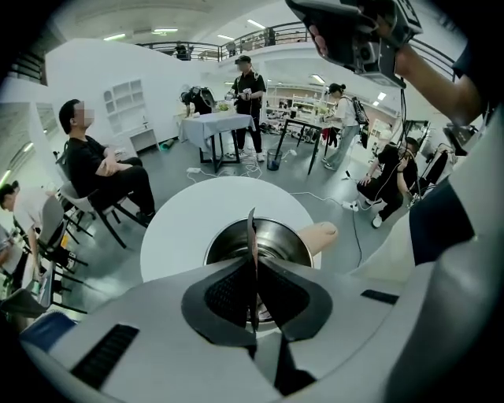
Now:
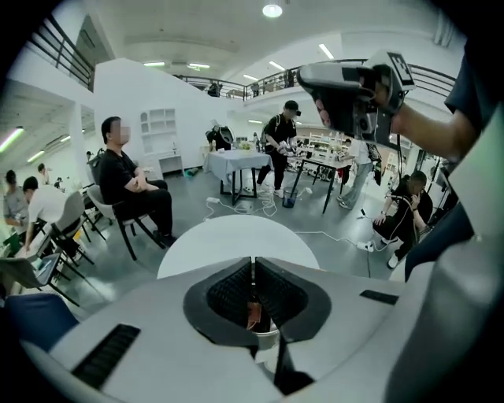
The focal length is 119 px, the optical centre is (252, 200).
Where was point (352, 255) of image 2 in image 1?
[338, 214]
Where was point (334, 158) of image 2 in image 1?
[319, 119]
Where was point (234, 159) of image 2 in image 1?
[211, 122]
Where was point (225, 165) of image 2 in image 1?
[202, 130]
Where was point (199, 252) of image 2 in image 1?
[183, 222]
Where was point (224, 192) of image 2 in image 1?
[205, 160]
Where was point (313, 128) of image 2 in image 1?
[297, 89]
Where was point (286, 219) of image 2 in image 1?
[271, 181]
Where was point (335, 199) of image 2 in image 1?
[320, 161]
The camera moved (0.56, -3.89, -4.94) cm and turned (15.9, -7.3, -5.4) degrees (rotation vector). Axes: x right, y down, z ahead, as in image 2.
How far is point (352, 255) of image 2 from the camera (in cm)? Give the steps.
Match in image 1: (338, 214)
Lens distortion: too large to triangulate
Depth ≈ 114.2 cm
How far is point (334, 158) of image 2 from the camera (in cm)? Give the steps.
Match in image 1: (319, 119)
Lens distortion: too large to triangulate
Depth ≈ 192.7 cm
